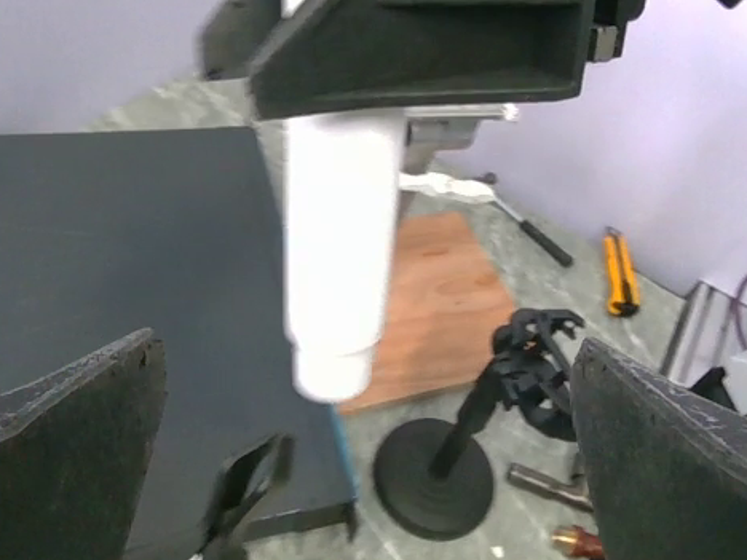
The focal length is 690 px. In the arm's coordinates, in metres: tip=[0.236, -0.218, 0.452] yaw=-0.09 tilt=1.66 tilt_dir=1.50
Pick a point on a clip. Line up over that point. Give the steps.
Clip: pixel (222, 516)
Going straight down, the gripper lands: below the image
Gap right in the image ≈ -0.028 m
Gap up in the image ≈ 0.010 m
Image right, in the arm's axes = (cos(yaw), sin(yaw)) = (cos(-0.09), sin(-0.09)) = (0.996, -0.090)
Image up, in the arm's axes = (-sin(yaw), cos(yaw)) = (0.090, 0.996)
Move = gap right × image right + gap up × image up = -0.028 × (0.996, -0.090) + 0.010 × (0.090, 0.996) = (-0.027, 0.012) m
Goal = tip + move = (0.236, -0.218) + (-0.027, 0.012) = (0.209, -0.206) m
Distance to move = √((-0.027)² + 0.012²) = 0.030 m
Lined up to begin with (within 0.02 m)? 0.030 ≥ 0.02, so no
